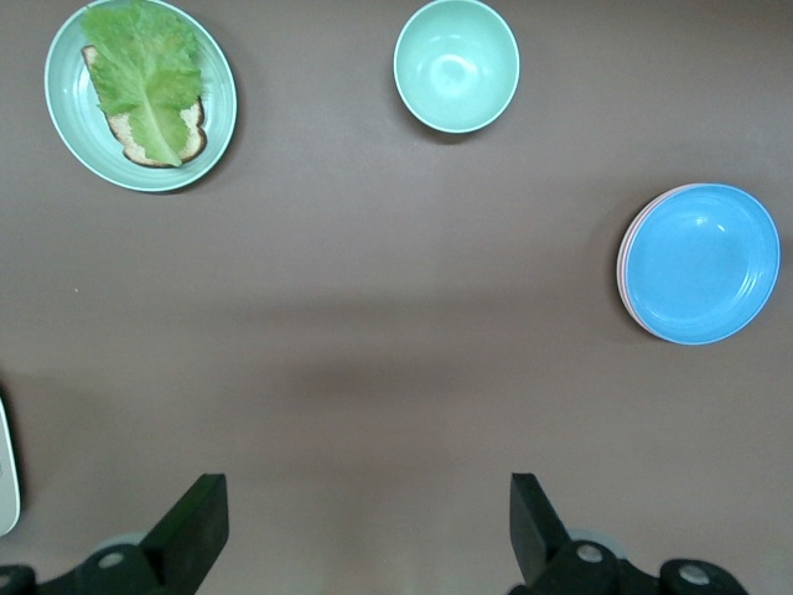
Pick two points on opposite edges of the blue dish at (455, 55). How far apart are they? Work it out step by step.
Physical size ≈ 13.5 cm
Opposite edges: (394, 66), (518, 66)
Size in pixels = 518 - 394 = 124 px
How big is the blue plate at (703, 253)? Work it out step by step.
Physical size ≈ 19.9 cm
Opposite edges: (643, 323), (761, 205)
Size in pixels = √((761 - 643)² + (323 - 205)²) = 167 px
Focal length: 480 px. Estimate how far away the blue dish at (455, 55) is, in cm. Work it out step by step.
Distance = focal length · physical size / size in pixels = 480 · 13.5 / 124 = 52.3 cm
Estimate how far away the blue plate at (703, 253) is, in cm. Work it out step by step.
Distance = focal length · physical size / size in pixels = 480 · 19.9 / 167 = 57.2 cm
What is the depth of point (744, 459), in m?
0.67
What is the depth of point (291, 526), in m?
0.65
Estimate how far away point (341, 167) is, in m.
0.57
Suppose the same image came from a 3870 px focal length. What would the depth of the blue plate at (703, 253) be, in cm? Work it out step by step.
Distance = focal length · physical size / size in pixels = 3870 · 19.9 / 167 = 461.2 cm
